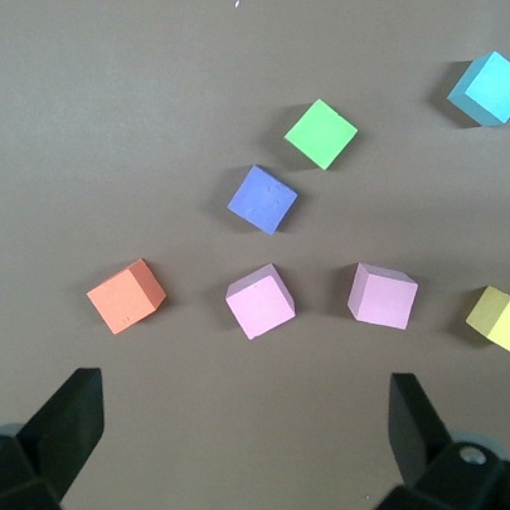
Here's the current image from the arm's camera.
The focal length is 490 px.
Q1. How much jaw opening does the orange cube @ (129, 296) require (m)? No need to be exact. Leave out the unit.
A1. 0.08

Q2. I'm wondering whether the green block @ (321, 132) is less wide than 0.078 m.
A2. yes

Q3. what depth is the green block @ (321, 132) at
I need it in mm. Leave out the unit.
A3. 563

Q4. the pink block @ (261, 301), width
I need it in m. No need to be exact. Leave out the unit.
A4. 0.07

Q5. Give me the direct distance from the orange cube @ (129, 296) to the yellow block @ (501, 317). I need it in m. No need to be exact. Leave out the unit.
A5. 0.45

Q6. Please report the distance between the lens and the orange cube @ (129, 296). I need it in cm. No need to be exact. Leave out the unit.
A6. 58

